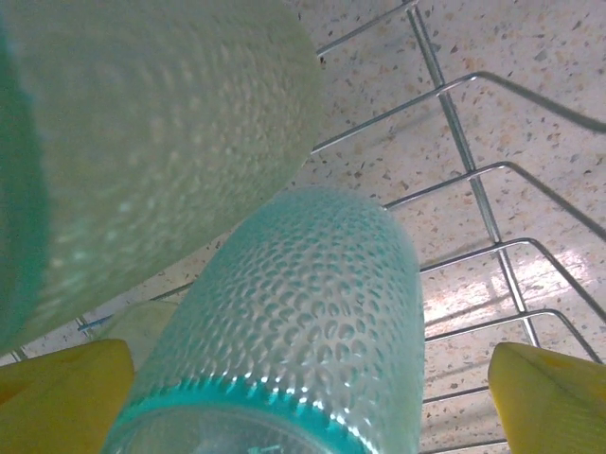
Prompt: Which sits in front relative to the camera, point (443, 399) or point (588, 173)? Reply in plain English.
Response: Point (588, 173) is closest.

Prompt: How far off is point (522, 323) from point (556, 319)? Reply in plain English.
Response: I'd say 1.5 centimeters.

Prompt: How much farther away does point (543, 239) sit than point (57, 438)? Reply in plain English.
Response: Around 9.2 centimeters deeper.

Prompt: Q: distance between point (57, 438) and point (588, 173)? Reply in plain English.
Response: Best guess: 19.2 centimeters.

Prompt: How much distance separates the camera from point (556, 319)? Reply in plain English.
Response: Close to 17.0 centimeters.

